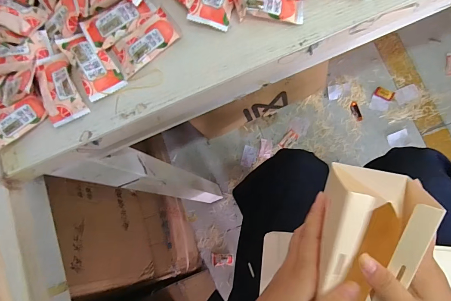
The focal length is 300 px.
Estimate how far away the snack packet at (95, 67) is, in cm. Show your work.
Edges: (75, 35), (110, 94)
Actual span ≈ 6.9 cm
Span in the image = √((110 − 75)² + (94 − 35)²) = 69 px
Distance from the camera = focal length × actual span ÷ span in the image = 300 × 6.9 ÷ 69 = 30.0 cm
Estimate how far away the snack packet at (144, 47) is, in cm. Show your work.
Edges: (118, 65), (172, 22)
Actual span ≈ 6.8 cm
Span in the image = √((172 − 118)² + (65 − 22)²) = 69 px
Distance from the camera = focal length × actual span ÷ span in the image = 300 × 6.8 ÷ 69 = 29.6 cm
